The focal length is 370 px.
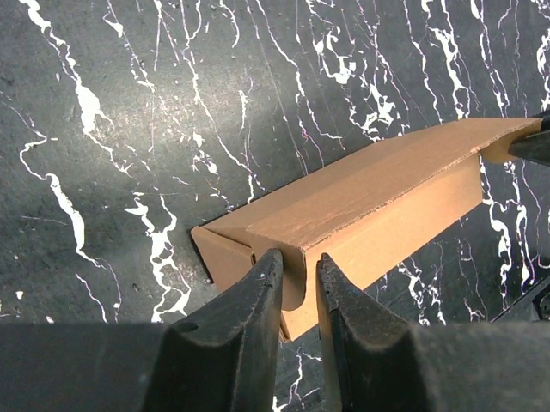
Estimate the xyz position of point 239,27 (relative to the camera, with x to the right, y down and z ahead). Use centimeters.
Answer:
(-2.5, -12.9, 26.9)

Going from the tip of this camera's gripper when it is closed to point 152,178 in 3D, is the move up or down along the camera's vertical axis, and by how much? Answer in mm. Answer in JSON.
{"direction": "up", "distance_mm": 38}

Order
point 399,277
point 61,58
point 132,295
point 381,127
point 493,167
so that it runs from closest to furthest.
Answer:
point 61,58
point 132,295
point 381,127
point 399,277
point 493,167

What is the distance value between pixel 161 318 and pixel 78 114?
0.470 feet

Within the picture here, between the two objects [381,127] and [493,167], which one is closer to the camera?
[381,127]

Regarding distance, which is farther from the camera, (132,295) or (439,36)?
(439,36)

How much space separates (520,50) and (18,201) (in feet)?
1.610

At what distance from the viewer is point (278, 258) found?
0.127m

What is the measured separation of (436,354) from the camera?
3.0 cm

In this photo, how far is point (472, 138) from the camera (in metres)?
0.208

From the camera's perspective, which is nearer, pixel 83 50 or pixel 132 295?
pixel 83 50

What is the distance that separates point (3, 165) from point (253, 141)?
0.503 ft

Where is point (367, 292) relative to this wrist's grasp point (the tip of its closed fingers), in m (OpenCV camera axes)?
(0.076, 0.060, 0.186)

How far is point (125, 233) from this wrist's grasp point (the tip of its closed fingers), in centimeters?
14.7

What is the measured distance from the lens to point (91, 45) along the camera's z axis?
235 millimetres

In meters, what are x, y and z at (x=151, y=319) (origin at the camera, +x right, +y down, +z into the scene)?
(-0.084, 0.078, 0.261)

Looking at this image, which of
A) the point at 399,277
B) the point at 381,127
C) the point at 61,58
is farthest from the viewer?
the point at 399,277

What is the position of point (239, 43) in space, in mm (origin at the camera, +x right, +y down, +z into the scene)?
(-25, -117, 270)

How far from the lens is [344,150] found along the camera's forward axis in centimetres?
31.3

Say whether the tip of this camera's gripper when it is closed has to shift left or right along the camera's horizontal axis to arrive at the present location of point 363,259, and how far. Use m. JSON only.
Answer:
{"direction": "right", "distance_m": 0.039}

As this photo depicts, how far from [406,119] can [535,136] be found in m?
0.140

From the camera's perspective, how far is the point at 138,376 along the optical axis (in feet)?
0.102

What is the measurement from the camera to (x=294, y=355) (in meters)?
0.309

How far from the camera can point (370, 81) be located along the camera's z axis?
0.319m

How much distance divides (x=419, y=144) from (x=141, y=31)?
7.55 inches

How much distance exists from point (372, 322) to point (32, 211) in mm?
227

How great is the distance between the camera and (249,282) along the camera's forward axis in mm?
102
